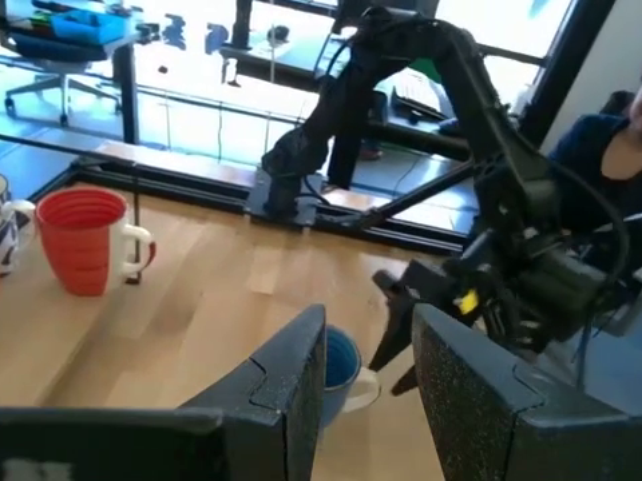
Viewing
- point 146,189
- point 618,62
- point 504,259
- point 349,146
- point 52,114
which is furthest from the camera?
point 52,114

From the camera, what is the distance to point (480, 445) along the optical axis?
0.223 ft

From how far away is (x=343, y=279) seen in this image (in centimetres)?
69.0

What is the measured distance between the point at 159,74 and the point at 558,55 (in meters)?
2.631

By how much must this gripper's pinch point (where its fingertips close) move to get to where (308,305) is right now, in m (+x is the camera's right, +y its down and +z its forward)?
(-0.030, 0.074, 0.518)

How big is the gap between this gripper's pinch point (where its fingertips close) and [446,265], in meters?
0.345

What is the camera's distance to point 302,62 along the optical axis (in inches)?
46.03

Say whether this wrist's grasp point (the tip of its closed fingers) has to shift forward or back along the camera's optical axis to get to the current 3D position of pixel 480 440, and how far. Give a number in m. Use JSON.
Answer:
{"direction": "back", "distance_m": 0.041}

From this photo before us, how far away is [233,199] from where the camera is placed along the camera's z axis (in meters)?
0.794

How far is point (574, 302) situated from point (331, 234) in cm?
45.8

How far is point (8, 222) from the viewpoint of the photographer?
1.512ft

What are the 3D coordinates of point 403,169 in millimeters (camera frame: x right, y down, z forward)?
(583, -507, 3068)

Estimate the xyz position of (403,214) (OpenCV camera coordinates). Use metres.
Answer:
(0.164, -0.052, 0.865)

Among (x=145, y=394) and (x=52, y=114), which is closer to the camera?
(x=145, y=394)

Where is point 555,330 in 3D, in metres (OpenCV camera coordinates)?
(0.226, 0.087, 0.411)

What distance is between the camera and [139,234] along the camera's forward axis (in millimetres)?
479

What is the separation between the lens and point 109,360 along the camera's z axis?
0.487 m

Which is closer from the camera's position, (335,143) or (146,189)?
(146,189)

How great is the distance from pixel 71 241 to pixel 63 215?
0.155 ft

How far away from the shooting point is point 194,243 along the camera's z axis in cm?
68.8

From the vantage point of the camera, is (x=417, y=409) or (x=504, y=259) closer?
(x=504, y=259)

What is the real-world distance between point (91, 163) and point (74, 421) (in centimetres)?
85.7

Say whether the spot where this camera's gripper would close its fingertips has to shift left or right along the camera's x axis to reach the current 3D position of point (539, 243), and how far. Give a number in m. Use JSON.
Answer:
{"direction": "right", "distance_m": 0.200}

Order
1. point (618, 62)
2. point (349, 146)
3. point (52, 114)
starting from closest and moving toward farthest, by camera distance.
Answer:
point (349, 146), point (618, 62), point (52, 114)

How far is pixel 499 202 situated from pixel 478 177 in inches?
1.47

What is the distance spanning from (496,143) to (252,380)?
1.396 feet

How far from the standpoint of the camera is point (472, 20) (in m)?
3.189
